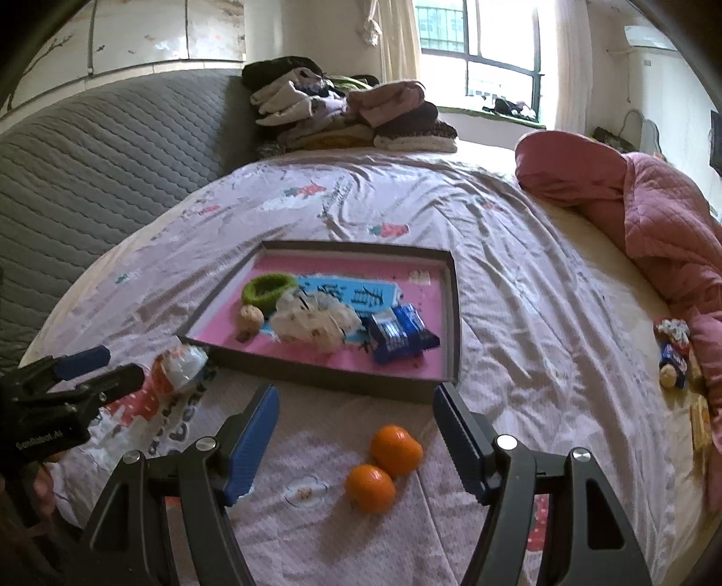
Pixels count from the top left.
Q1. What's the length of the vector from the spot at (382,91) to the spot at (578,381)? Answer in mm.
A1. Around 1265 millimetres, point to point.

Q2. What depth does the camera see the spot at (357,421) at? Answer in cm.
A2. 22.3 centimetres, roughly.

